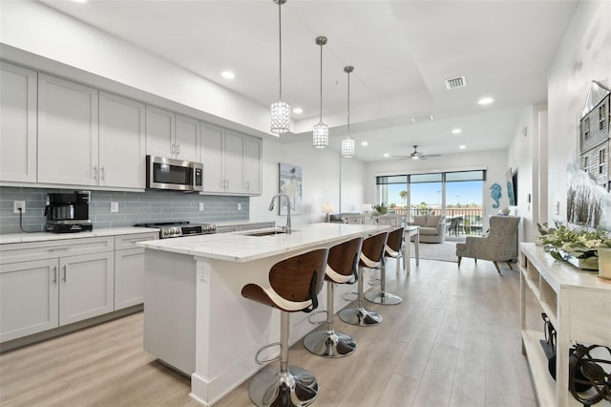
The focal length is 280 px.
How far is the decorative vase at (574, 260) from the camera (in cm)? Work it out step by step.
Edge pixels: (547, 251), (597, 260)
Real size ≈ 23.7 cm
Size in the image = √((597 - 547)² + (260 - 251)²) = 51 px
Depth = focal length × real size / size in the image = 280 × 23.7 / 51 = 130.1 cm
